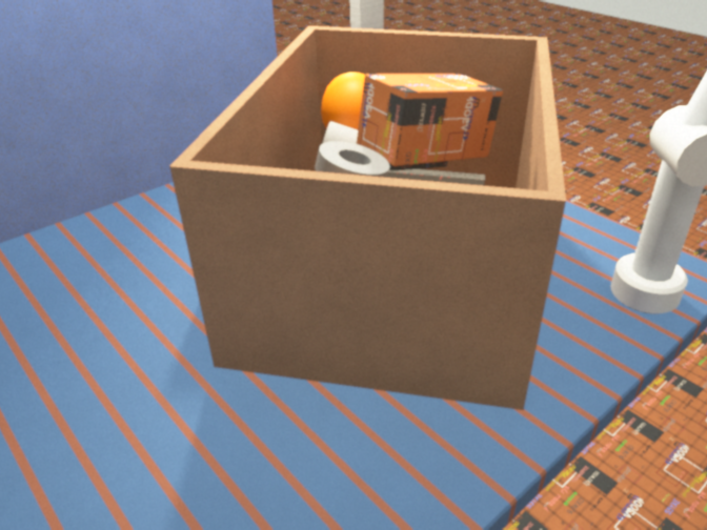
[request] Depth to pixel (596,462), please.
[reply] approx. 1.577 meters
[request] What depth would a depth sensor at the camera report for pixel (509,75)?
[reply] approx. 0.772 meters
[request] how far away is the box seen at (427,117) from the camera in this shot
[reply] approx. 0.588 meters
